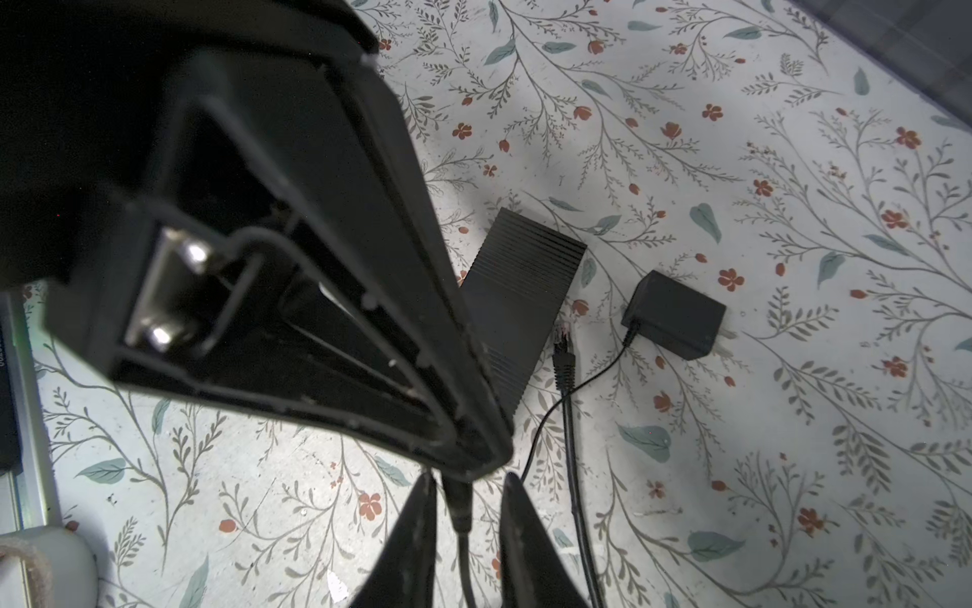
tool tip to the plug located at (673,315): 183 mm
